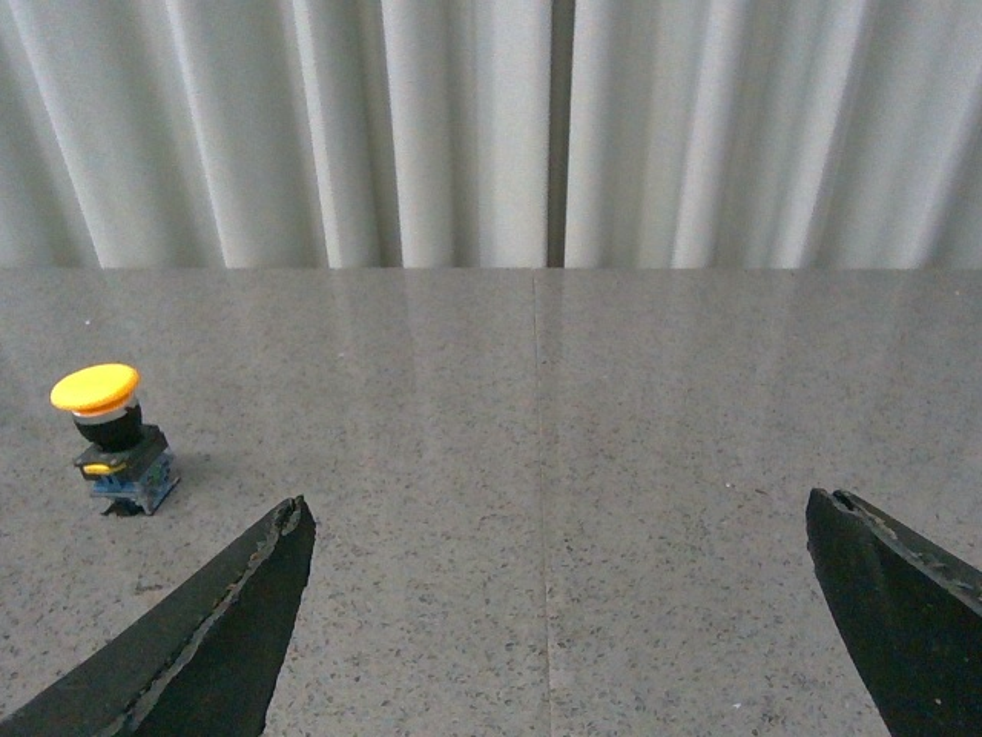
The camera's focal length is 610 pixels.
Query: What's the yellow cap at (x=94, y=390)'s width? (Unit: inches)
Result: 1.5 in.
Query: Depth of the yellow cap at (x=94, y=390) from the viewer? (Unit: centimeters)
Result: 29.8 cm.
